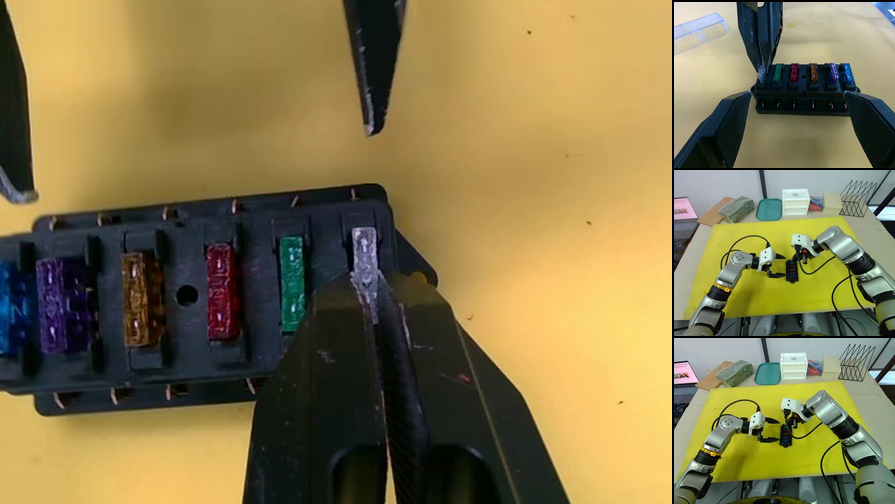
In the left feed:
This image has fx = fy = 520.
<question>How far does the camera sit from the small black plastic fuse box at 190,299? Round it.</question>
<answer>12 centimeters</answer>
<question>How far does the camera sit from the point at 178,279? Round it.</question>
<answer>12 centimeters</answer>
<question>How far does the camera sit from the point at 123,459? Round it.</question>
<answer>13 centimeters</answer>
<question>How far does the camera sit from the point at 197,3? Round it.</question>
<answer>15 centimeters</answer>
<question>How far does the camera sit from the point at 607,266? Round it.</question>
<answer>13 centimeters</answer>
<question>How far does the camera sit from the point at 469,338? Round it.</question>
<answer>7 centimeters</answer>
